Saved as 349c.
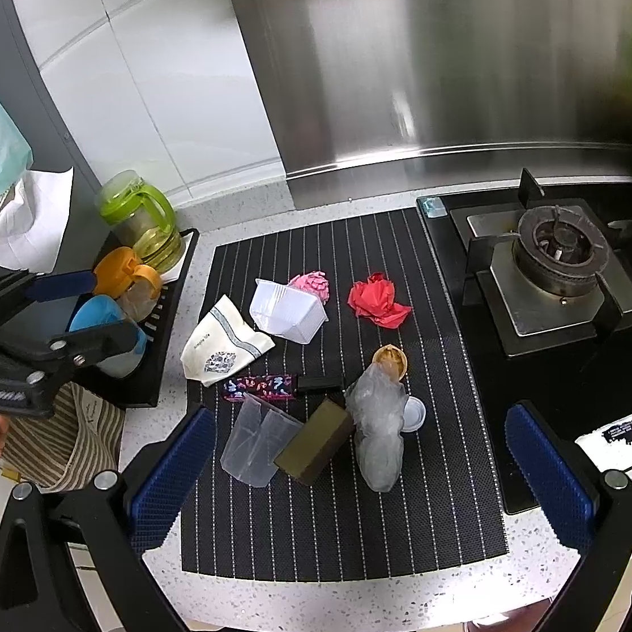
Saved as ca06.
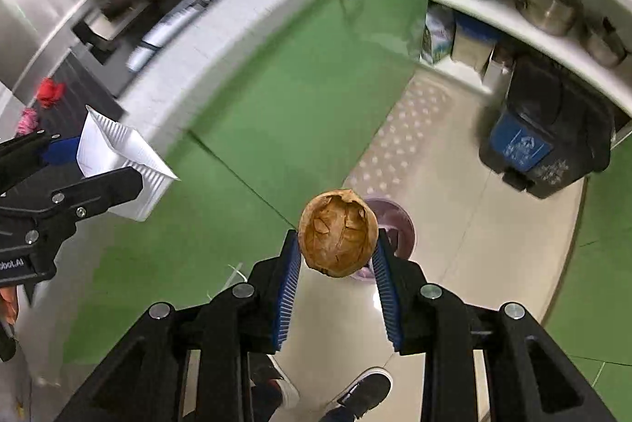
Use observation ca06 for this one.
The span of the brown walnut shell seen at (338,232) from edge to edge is 3.2 centimeters.
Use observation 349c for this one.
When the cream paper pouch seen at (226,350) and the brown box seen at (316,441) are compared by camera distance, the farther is the cream paper pouch.
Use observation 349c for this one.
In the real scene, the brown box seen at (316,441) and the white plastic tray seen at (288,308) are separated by 13.8 centimeters, point to point.
